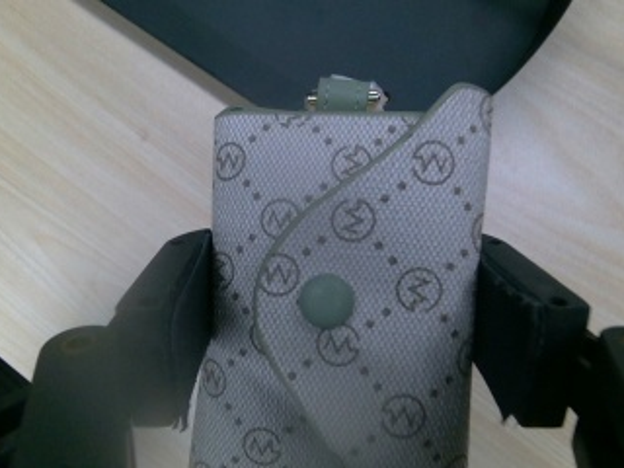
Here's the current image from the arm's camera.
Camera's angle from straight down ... 9 degrees
